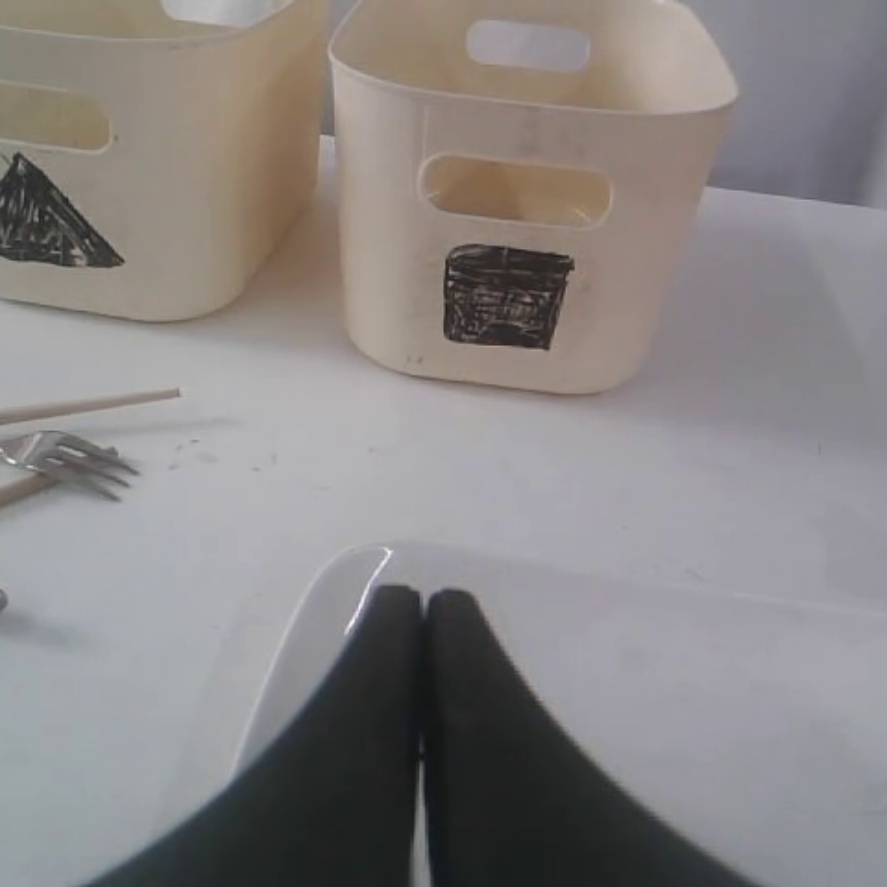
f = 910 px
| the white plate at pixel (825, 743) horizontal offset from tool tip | Right by 13.6 centimetres. |
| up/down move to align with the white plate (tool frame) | Down by 14.2 centimetres. |
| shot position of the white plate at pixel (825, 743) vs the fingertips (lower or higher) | Lower. |
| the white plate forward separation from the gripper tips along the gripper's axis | 14.4 centimetres. |
